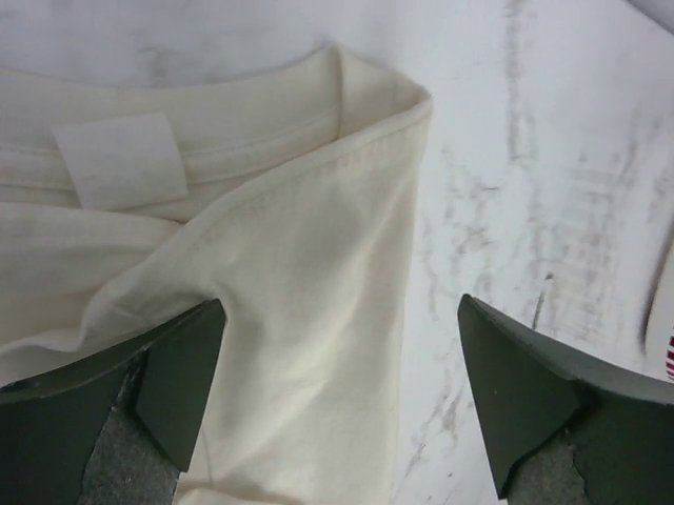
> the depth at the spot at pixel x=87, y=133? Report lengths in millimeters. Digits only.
115
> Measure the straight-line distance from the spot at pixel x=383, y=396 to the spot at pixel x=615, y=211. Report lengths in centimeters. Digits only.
25.0
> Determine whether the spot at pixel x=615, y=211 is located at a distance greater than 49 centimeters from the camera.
No
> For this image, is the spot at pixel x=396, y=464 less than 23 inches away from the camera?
Yes
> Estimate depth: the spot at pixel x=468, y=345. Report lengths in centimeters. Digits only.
13.7
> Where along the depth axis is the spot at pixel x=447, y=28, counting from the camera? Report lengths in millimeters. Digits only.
174
